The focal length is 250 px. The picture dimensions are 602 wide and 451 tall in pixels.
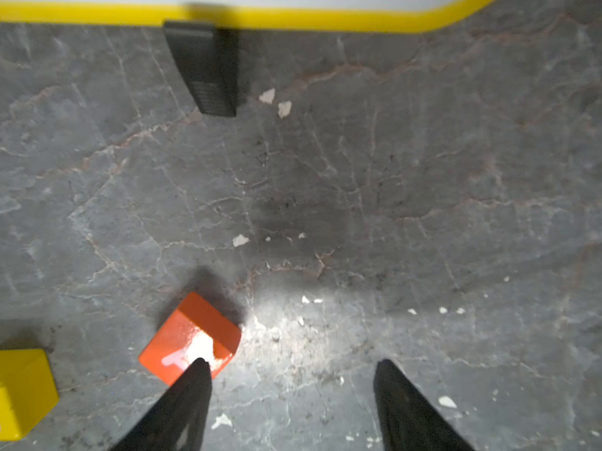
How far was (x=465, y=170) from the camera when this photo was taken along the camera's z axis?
0.326 feet

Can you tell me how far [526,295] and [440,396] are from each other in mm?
59

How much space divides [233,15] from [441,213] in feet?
0.32

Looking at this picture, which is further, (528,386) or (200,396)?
(528,386)

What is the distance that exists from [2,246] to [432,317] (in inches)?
7.53

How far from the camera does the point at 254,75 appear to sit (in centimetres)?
9.2

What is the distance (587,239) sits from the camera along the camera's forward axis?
10.5 cm

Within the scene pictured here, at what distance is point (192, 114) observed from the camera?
0.312ft

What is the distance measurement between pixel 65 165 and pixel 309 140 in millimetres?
98

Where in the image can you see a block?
(190, 339)

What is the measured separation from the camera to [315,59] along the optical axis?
0.09 metres

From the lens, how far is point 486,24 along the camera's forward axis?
89 millimetres

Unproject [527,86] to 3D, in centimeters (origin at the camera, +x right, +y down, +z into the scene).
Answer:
(8.2, -4.7, 9.3)

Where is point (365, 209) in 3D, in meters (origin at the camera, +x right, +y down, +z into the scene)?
(0.026, -0.006, 0.103)

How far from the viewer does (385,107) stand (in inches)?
3.72

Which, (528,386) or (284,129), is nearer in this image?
(284,129)

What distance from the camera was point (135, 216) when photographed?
104mm
